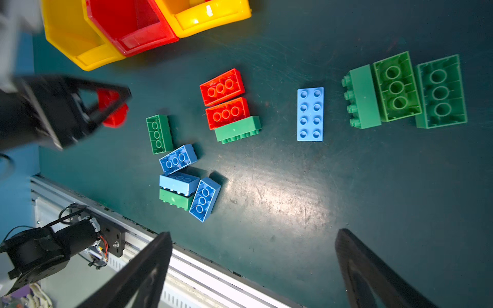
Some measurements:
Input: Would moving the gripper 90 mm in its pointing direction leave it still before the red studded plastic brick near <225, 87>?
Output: yep
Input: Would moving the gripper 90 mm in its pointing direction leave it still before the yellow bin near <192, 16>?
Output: yep
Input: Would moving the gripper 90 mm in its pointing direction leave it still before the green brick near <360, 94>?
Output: yep
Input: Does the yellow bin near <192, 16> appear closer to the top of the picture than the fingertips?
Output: yep
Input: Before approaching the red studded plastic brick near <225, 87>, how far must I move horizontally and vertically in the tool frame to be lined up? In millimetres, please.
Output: left: 30 mm, up: 42 mm
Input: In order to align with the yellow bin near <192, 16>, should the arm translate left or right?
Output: left
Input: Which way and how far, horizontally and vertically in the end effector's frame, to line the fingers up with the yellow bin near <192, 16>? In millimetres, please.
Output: left: 72 mm, up: 127 mm
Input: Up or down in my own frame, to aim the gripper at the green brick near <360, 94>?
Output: up
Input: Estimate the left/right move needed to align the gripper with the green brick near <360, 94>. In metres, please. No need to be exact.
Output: right: 0.13 m
